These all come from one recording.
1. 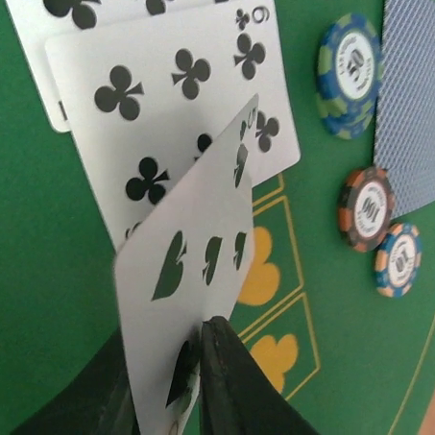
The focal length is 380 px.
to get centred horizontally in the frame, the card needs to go right.
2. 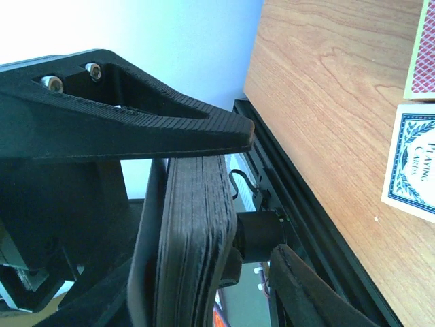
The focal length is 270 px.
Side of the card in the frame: right.
